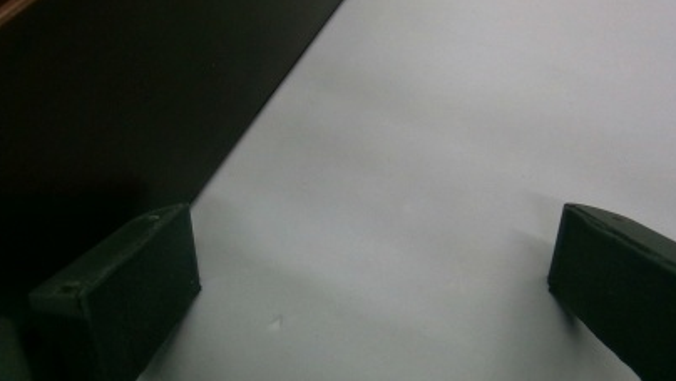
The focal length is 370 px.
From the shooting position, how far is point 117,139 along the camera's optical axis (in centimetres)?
8.9

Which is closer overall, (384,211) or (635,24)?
(384,211)

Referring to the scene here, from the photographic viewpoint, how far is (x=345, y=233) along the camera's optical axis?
12.2 cm

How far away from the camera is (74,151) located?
0.080 metres

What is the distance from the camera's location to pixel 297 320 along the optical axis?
111mm

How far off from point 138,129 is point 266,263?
2.16 inches

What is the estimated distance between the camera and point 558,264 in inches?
3.58

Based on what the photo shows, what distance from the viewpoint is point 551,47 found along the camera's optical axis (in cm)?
15.6

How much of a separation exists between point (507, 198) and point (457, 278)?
3.5 cm

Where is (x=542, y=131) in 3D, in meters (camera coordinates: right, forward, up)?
(0.079, 0.138, 0.023)

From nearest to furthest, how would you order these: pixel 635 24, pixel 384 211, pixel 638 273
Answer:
pixel 638 273 → pixel 384 211 → pixel 635 24

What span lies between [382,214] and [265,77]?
67 millimetres

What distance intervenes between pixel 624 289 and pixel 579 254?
14 mm

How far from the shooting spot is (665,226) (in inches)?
4.72

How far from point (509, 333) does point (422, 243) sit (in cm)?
3.7

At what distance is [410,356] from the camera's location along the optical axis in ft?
0.348

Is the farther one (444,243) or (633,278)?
(444,243)

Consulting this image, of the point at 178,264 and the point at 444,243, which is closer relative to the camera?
the point at 178,264

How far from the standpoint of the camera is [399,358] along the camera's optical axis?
0.348 feet

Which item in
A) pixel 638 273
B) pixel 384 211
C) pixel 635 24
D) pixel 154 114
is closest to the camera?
pixel 638 273

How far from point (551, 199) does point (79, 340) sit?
135 mm

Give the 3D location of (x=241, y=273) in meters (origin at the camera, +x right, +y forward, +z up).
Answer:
(-0.031, 0.118, -0.027)

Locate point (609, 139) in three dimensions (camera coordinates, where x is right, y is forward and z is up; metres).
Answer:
(0.103, 0.135, 0.019)
